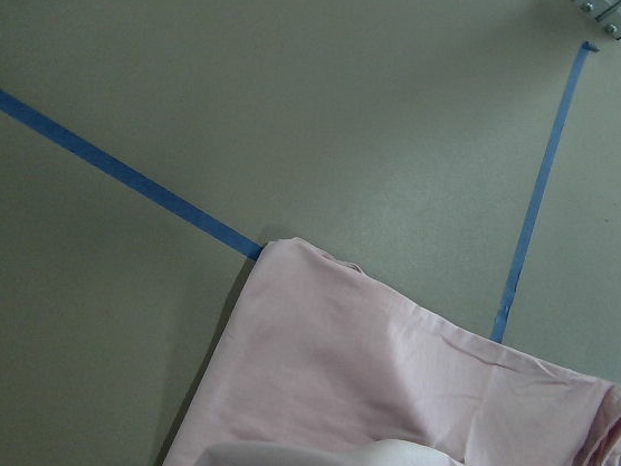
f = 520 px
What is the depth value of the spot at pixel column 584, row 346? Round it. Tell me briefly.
Along the camera's viewing axis, the spot at pixel column 584, row 346 is 39cm out.
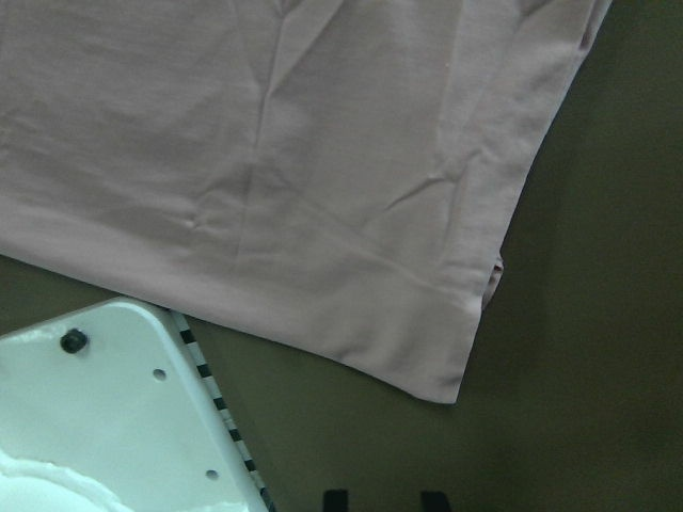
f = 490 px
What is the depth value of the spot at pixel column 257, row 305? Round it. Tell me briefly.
Along the camera's viewing axis, the spot at pixel column 257, row 305 is 29cm out.
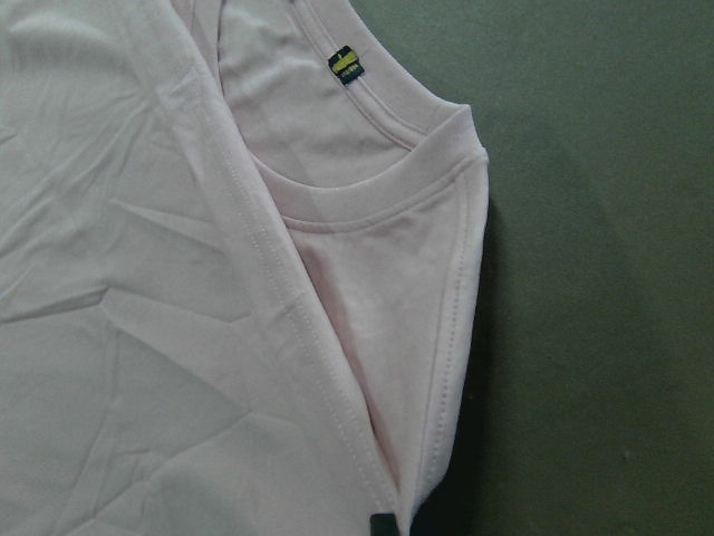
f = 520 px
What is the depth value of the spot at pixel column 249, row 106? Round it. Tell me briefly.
Along the camera's viewing axis, the spot at pixel column 249, row 106 is 24cm out.
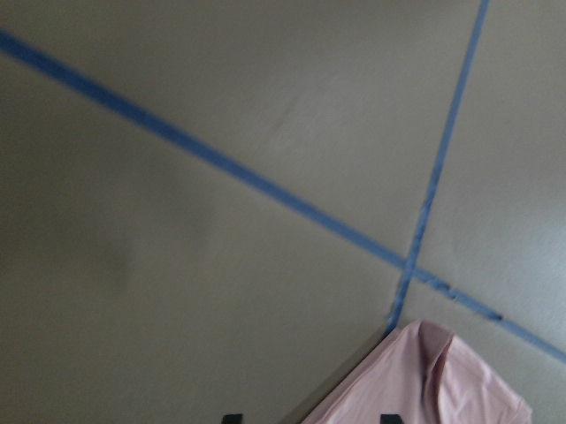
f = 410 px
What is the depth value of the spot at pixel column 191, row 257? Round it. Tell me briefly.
Along the camera's viewing axis, the spot at pixel column 191, row 257 is 23cm out.
